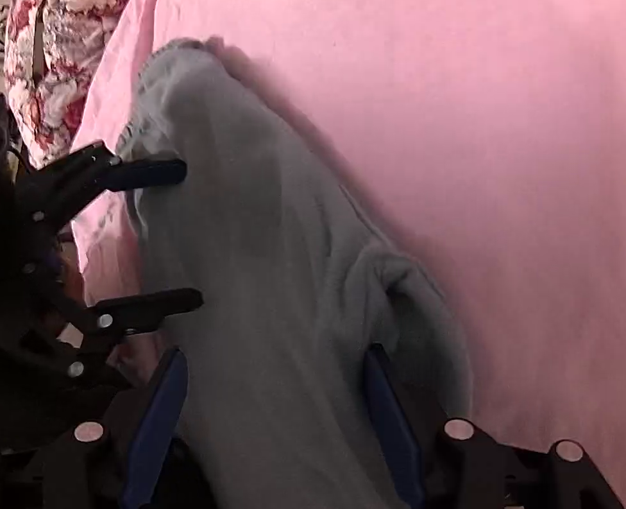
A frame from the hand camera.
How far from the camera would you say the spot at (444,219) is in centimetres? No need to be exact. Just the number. 12
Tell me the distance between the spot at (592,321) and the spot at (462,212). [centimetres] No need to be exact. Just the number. 5
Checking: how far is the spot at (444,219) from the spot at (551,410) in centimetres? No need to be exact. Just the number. 6
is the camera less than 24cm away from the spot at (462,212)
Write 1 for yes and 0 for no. 1
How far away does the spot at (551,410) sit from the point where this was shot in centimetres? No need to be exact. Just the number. 9
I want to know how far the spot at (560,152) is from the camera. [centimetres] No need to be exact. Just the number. 9
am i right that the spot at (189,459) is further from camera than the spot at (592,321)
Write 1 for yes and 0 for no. 1
